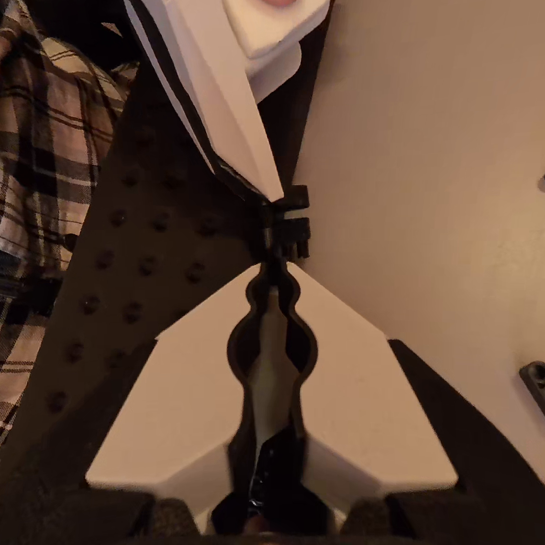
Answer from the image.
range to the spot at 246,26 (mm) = 125
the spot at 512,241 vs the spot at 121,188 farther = spot at 121,188
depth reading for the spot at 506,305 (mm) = 142
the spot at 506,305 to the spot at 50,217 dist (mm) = 218
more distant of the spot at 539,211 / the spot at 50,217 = spot at 50,217
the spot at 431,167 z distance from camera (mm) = 170
